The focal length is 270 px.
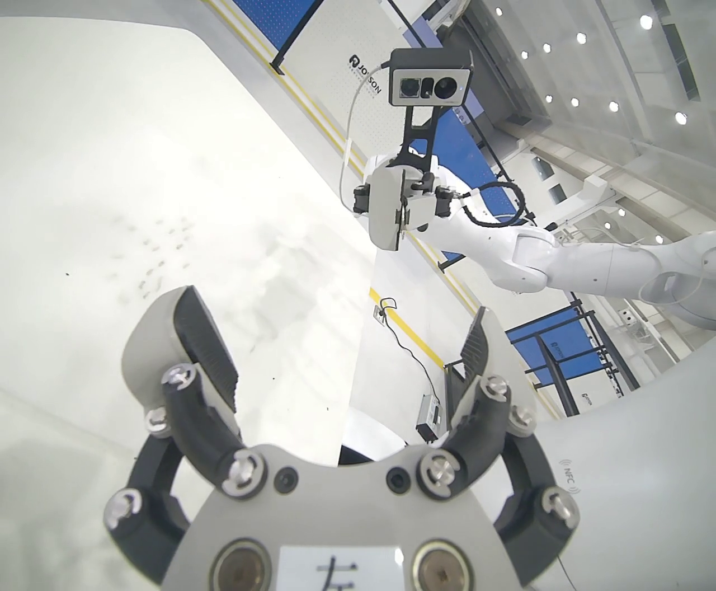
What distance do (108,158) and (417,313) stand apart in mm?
2341

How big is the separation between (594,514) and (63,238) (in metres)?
0.568

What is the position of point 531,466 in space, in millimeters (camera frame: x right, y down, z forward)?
(51, 47, 71)

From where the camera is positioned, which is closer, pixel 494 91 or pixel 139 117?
pixel 139 117

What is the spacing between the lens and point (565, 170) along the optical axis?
5.023 m

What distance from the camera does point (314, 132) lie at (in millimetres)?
2649

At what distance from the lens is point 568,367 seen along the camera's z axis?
275.0 centimetres

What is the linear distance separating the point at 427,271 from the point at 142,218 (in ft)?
10.258

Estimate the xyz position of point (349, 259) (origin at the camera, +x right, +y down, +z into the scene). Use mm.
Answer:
(2, -75, 552)

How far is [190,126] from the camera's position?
1.166 ft

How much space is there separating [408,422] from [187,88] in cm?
170.6

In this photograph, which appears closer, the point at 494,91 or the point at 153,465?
the point at 153,465

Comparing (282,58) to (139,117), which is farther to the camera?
(282,58)

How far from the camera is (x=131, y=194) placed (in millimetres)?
252

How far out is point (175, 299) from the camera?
88mm

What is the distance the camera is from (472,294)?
389.3 cm

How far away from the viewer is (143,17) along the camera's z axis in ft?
4.604

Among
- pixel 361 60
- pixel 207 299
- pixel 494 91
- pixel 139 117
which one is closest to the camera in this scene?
pixel 207 299

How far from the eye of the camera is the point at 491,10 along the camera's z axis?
447.7cm

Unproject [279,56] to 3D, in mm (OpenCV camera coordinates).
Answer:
(-655, -2263, 2419)

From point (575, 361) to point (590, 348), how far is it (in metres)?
0.204

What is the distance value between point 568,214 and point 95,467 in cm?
624.7

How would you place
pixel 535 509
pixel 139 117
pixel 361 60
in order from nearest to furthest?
pixel 535 509 < pixel 139 117 < pixel 361 60
